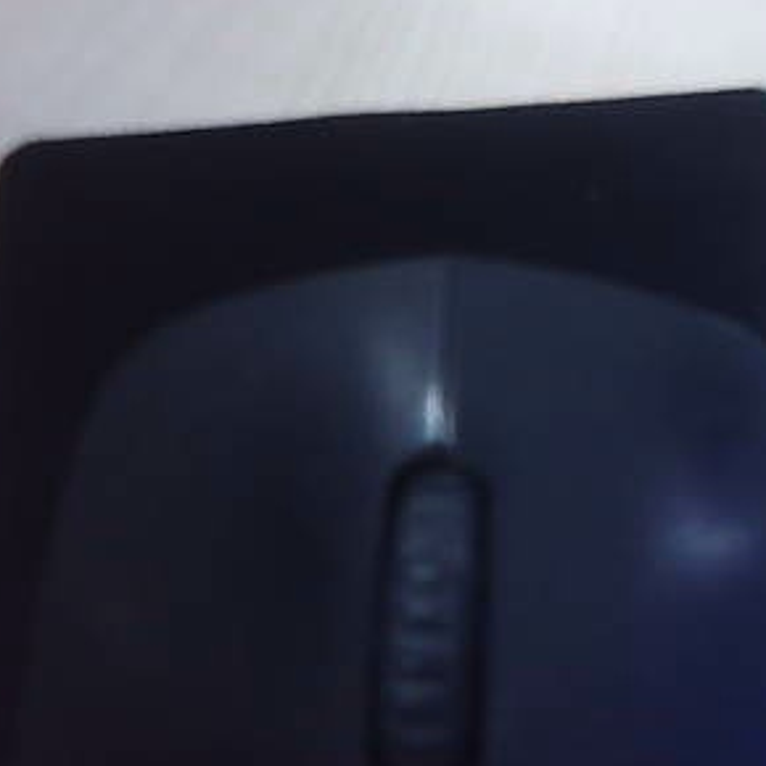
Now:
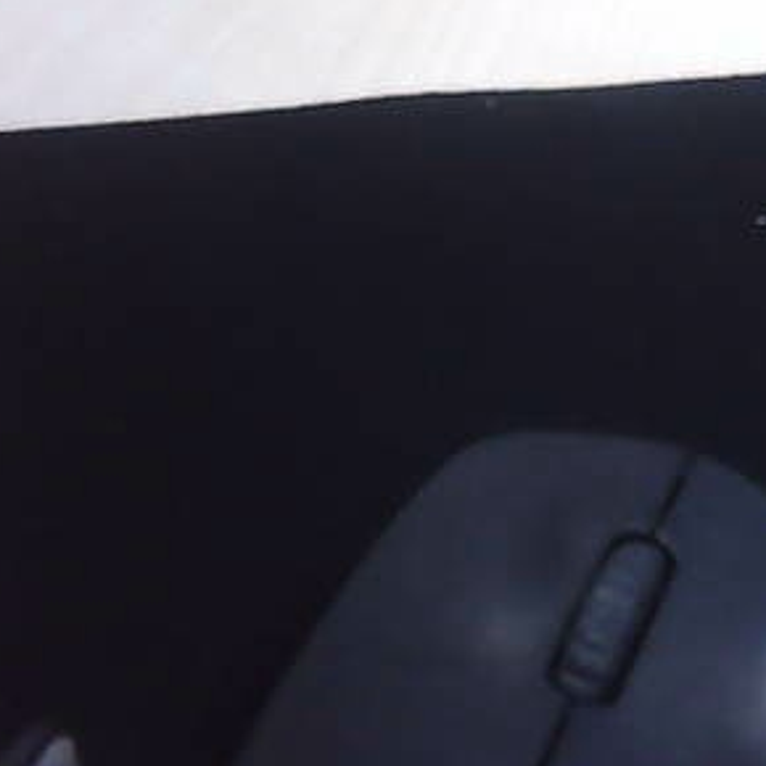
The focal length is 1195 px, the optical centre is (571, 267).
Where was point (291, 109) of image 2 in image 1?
[265, 123]
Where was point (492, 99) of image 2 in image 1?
[408, 117]
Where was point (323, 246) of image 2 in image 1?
[298, 219]
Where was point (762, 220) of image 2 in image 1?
[586, 196]
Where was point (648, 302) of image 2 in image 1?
[521, 253]
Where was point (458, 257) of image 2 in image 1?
[393, 225]
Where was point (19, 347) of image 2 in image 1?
[87, 291]
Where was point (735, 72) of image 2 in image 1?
[572, 100]
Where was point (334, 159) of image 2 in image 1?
[300, 159]
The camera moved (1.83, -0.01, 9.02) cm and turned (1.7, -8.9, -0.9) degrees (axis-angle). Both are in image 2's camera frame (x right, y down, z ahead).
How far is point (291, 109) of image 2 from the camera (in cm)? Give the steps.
In image 1: (265, 123)
Lens distortion: small
With the camera's turn undone = (265, 123) rotated by (-1.7, 8.9, 0.9) degrees = (459, 159)
Shift in x = 459 − 291 = 168 px
Pixels from centre = 459 − 571 = -112 px
Depth = (focal length × move right − pixels from centre × move ahead) / shift = (1195 × 1.83 − (-112) × 9.02) / 168 = (2186.85 − (-1010.24)) / 168 = 3197.09 / 168 = 19.0 cm
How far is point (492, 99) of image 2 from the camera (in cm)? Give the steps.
In image 1: (408, 117)
Lens distortion: small
With the camera's turn undone = (408, 117) rotated by (-1.7, 8.9, 0.9) degrees = (597, 153)
Shift in x = 597 − 492 = 105 px
Pixels from centre = 597 − 571 = 26 px
Depth = (focal length × move right − pixels from centre × move ahead) / shift = (1195 × 1.83 − 26 × 9.02) / 105 = (2186.85 − 234.52) / 105 = 1952.33 / 105 = 18.6 cm
